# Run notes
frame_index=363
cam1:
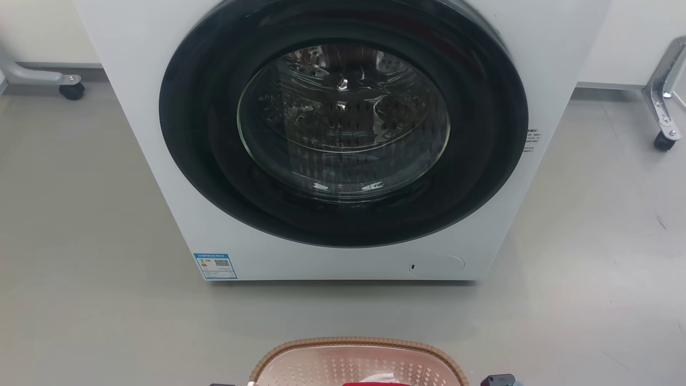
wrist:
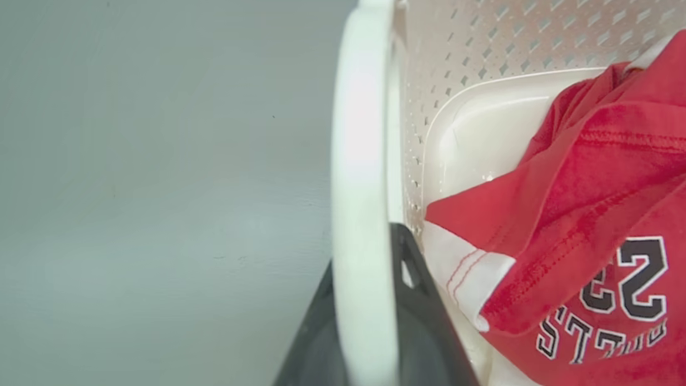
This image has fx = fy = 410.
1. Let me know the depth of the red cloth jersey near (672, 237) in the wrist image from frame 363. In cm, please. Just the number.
14.2
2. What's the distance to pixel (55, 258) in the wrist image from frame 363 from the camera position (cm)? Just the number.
35.3
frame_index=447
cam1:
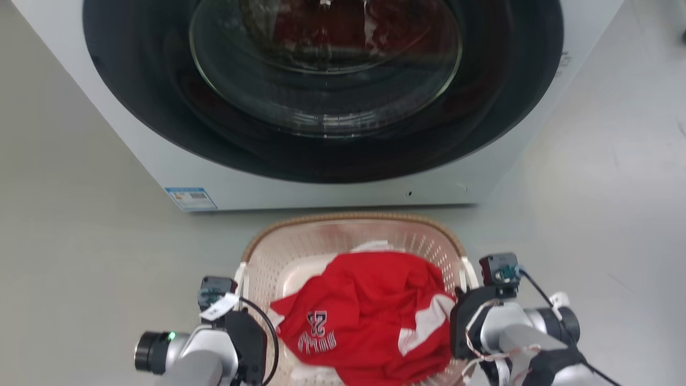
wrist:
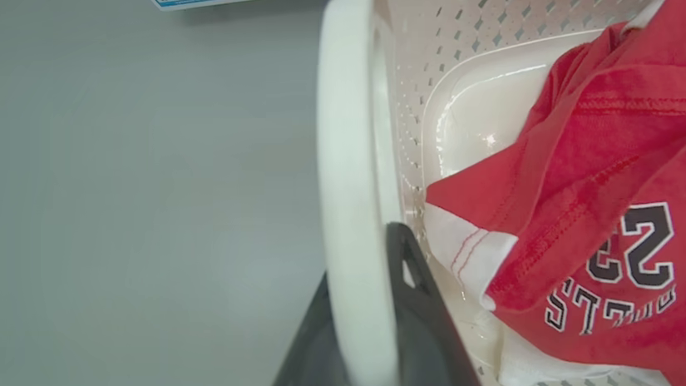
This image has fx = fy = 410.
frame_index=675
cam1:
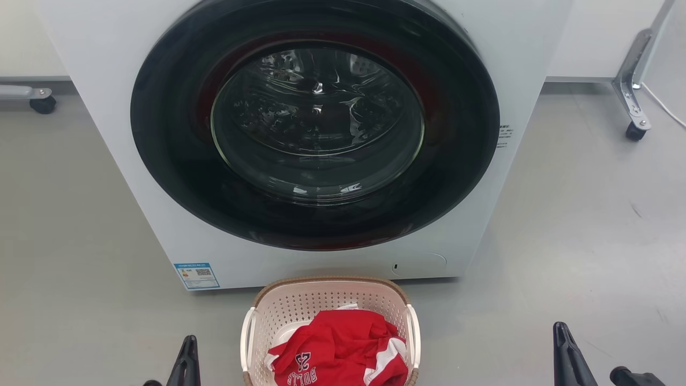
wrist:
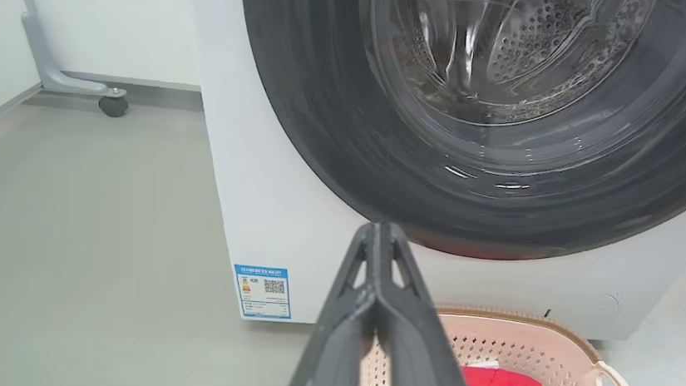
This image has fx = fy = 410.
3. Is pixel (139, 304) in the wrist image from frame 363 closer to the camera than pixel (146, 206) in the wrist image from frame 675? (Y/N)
Y.
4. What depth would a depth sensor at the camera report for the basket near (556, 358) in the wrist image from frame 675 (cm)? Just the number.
44.7
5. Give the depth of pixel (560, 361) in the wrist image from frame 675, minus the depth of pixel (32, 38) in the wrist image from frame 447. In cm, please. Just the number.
11.8
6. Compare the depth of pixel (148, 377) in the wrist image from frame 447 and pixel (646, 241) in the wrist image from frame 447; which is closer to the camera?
pixel (646, 241) in the wrist image from frame 447
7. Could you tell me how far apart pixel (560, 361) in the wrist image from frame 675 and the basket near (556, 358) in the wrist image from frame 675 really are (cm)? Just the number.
0.4
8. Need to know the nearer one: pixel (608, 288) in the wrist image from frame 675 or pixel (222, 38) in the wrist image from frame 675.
pixel (222, 38) in the wrist image from frame 675
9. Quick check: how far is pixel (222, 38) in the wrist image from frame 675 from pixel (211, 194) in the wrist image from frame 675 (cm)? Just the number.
48.6
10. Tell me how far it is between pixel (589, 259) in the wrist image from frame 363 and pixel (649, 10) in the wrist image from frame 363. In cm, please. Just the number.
12.5
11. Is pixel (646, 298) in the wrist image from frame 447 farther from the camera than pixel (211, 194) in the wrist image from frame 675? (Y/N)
N.
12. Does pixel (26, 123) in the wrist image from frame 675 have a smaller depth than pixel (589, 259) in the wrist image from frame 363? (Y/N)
N.
